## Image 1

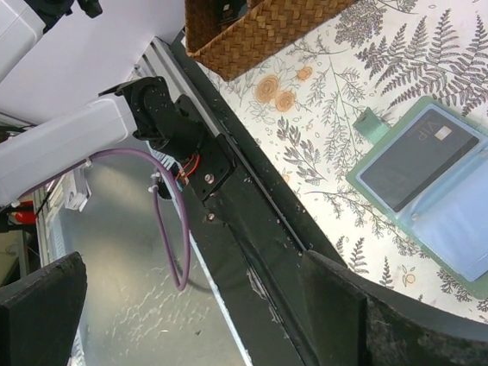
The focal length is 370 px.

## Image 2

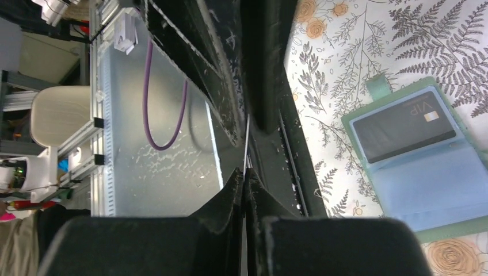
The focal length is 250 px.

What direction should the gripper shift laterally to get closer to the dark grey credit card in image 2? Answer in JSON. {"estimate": "right"}
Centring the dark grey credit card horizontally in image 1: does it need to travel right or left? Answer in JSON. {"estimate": "left"}
